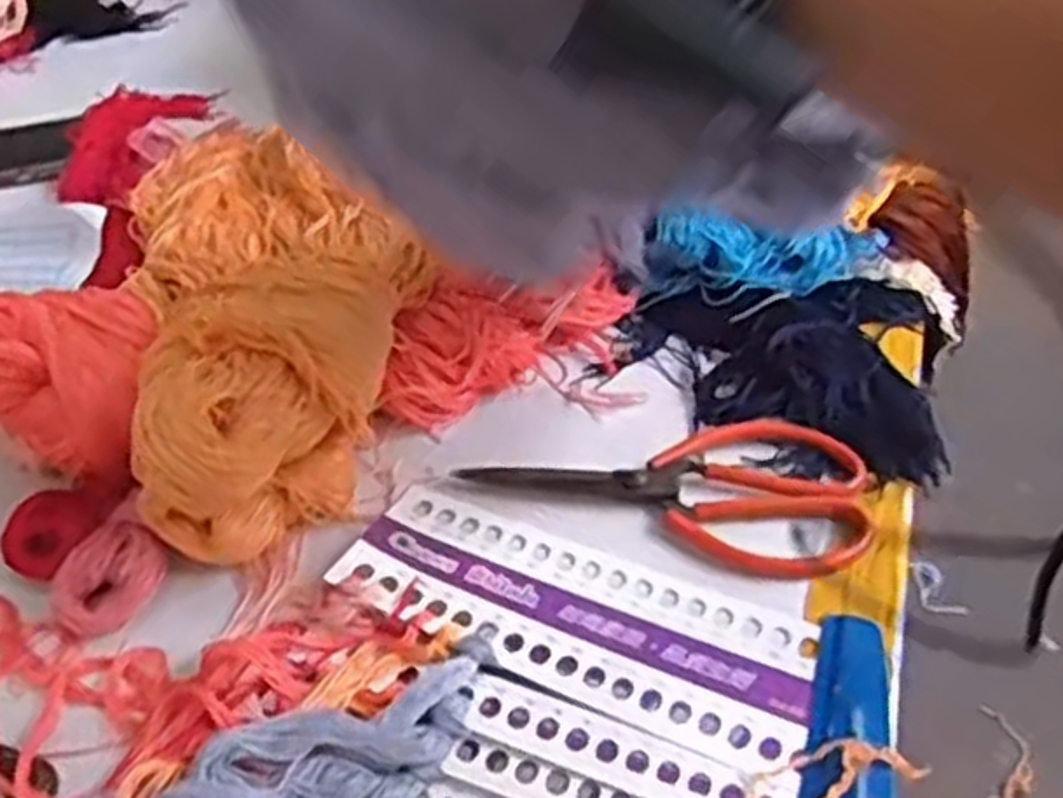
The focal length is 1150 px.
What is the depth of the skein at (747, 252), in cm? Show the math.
Edge pixels: (644, 252), (882, 252)
Real size ≈ 14.4 cm
Apparent size = 882 − 644 = 238 px
Distance from the camera = focal length × real size ÷ apparent size = 1150 × 14.4 ÷ 238 = 69.6 cm
